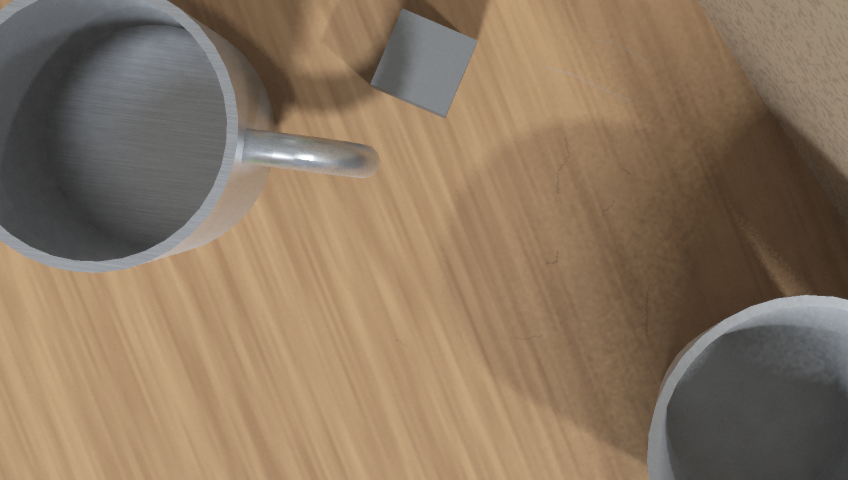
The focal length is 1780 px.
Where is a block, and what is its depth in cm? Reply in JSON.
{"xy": [423, 63], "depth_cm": 55.7}
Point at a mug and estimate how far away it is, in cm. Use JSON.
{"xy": [134, 134], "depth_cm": 58.0}
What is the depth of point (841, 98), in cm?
48.4
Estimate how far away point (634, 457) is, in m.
0.587
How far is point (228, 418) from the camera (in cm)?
58.7
